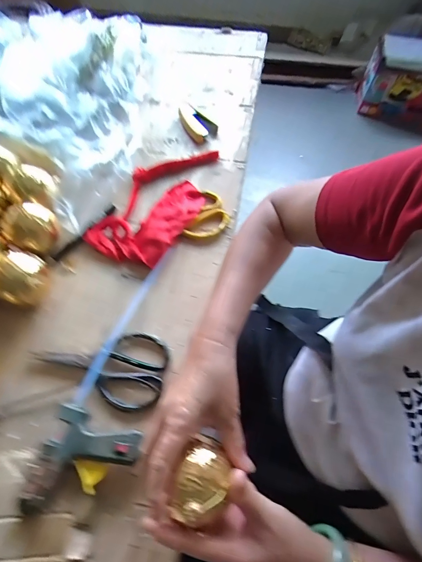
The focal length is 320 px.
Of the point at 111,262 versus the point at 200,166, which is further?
the point at 200,166

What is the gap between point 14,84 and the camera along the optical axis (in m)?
0.61

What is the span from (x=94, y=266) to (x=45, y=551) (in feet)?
1.16

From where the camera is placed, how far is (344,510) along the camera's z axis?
36.7 cm

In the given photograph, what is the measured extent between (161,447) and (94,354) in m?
0.20

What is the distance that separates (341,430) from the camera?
361mm

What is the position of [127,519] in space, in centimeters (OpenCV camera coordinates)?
(-9.3, 26.6, 36.1)

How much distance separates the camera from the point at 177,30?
0.86 m

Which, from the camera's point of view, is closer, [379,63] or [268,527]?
[268,527]

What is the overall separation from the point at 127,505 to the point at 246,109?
28.76 inches

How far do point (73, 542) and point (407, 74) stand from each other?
206.0cm

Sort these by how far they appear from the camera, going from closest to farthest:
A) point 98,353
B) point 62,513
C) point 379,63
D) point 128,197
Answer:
point 62,513 → point 98,353 → point 128,197 → point 379,63

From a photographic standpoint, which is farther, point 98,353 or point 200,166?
point 200,166

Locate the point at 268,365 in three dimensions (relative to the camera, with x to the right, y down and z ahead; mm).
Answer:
(95, 140, 537)

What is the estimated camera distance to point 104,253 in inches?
20.41

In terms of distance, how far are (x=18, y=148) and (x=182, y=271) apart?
1.311ft

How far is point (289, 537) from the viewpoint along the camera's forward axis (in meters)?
0.28

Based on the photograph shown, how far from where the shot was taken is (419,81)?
156.3cm

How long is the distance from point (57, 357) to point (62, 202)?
0.26m

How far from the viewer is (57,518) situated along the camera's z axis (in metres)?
0.35

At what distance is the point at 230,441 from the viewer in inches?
12.01

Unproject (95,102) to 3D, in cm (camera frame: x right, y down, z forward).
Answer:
(-22.9, -35.4, 64.0)

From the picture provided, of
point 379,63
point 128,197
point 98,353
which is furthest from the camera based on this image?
point 379,63
